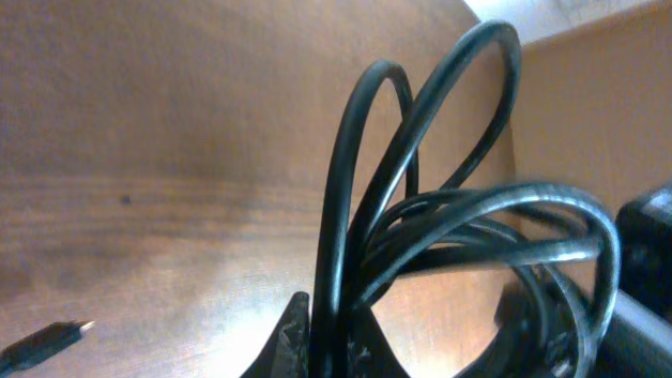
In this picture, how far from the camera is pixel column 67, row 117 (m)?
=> about 0.169 meters
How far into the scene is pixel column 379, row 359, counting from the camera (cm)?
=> about 6.1 centimeters
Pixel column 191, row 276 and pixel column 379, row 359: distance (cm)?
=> about 17.7 centimeters
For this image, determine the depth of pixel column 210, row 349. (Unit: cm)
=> about 21.3 centimeters
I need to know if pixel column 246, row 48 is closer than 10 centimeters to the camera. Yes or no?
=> no
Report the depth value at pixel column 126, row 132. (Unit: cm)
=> about 18.9 centimeters
